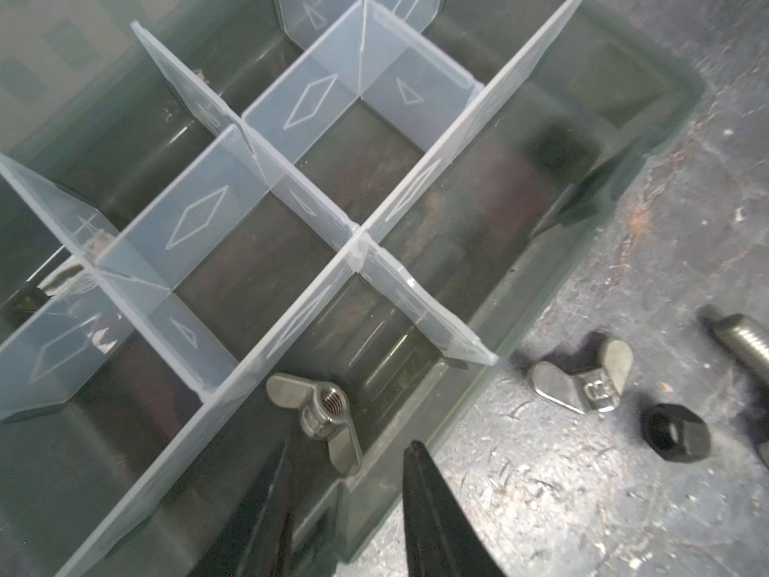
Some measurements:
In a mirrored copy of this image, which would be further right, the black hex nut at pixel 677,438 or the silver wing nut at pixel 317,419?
the silver wing nut
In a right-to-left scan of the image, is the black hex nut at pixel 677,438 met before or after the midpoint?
before
